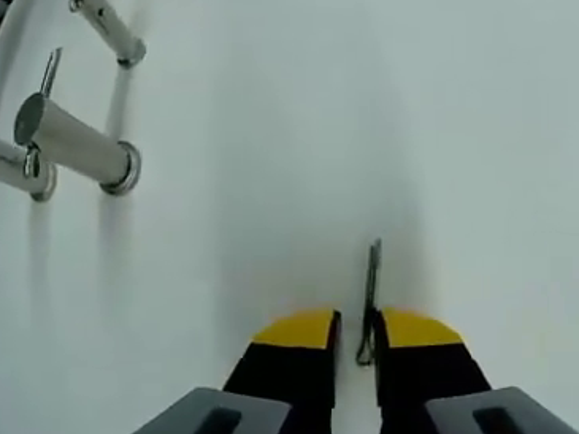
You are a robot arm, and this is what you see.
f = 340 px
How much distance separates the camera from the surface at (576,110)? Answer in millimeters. 125 mm
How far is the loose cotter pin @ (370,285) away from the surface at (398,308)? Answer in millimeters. 15 mm
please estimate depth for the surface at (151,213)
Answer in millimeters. 146 mm
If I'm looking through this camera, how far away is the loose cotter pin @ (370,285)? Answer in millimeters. 129 mm
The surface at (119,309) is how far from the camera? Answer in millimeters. 141 mm
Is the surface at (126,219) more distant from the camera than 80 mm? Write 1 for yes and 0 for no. 1
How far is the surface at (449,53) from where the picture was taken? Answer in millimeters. 139 mm
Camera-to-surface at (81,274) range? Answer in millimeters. 146 mm
